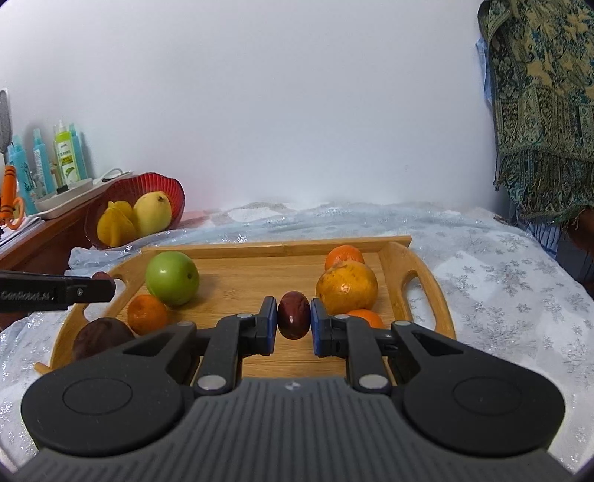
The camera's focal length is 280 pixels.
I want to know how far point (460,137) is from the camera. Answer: 52.2 centimetres
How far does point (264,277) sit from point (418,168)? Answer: 45.7 centimetres
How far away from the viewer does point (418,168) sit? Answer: 57.2 centimetres
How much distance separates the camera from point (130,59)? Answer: 52.7 centimetres
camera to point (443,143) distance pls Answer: 53.6 centimetres
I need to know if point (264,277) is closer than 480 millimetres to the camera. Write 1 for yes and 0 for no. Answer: 1
